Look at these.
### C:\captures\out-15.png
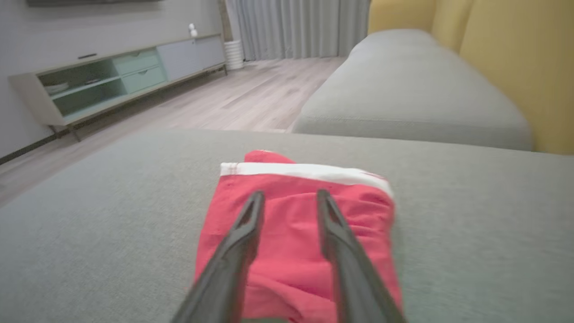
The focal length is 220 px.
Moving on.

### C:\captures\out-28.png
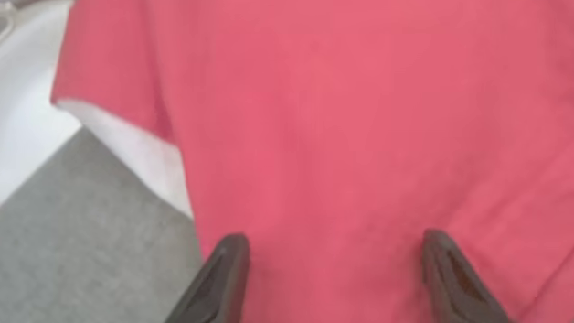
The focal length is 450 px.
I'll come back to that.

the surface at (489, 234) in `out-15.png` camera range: 0.6 ft
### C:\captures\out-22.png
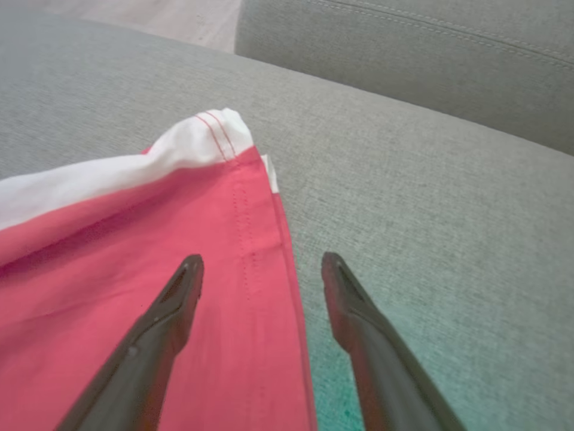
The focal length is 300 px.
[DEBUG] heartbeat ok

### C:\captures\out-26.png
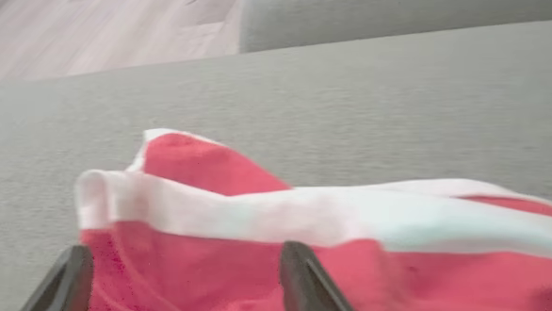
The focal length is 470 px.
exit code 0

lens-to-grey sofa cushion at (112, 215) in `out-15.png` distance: 0.9 ft
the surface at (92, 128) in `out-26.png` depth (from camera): 1.1 ft
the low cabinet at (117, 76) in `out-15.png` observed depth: 6.1 ft
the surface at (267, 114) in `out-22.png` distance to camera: 0.6 ft
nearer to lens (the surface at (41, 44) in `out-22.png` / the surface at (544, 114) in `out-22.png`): the surface at (41, 44) in `out-22.png`
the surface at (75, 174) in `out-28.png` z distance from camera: 0.5 ft
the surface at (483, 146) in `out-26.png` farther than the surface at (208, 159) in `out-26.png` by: 0.2 ft
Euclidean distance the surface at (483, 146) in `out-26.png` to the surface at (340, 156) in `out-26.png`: 0.2 ft
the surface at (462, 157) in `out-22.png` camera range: 0.5 ft
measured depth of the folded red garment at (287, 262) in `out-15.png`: 0.5 ft
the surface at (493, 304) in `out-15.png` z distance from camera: 0.5 ft
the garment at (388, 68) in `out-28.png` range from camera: 0.4 ft
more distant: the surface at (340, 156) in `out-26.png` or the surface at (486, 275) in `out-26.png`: the surface at (340, 156) in `out-26.png`
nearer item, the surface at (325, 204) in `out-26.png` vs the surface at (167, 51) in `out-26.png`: the surface at (325, 204) in `out-26.png`
